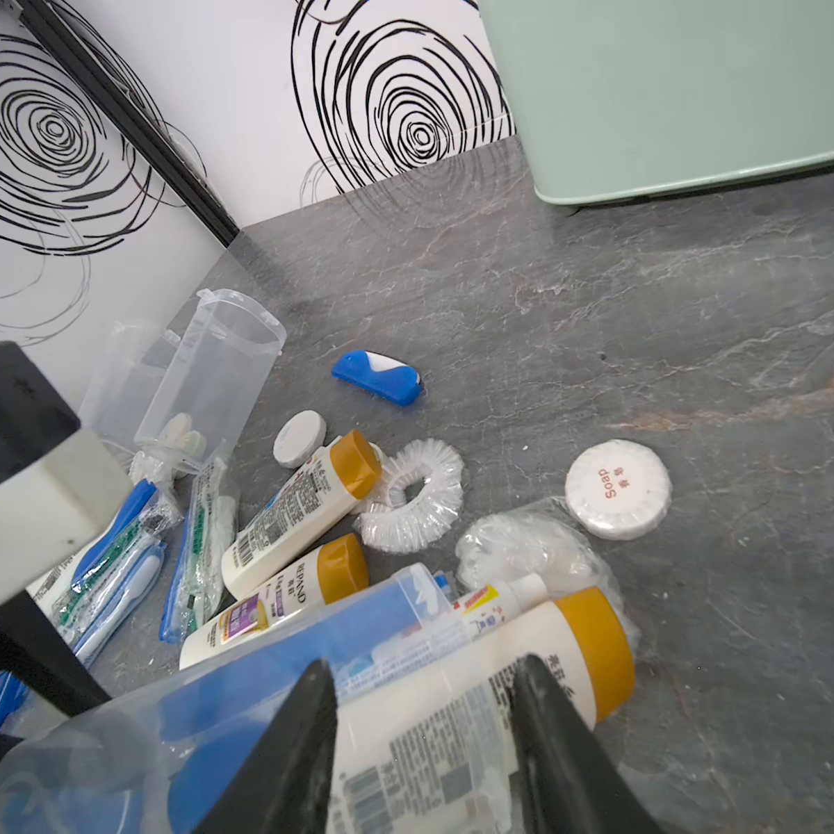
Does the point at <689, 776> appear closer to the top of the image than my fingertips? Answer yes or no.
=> No.
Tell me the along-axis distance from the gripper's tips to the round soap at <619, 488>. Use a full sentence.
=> The round soap at <619, 488> lies ahead of the gripper tips, along the gripper axis, by 4.5 in.
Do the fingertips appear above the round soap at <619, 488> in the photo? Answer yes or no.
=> No.
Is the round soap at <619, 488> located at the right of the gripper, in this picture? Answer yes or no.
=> Yes
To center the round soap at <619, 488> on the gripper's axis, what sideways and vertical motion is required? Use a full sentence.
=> The in-plane displacement from the gripper axis to the round soap at <619, 488> amounts to 3.5 in to the right and 1.4 in down.
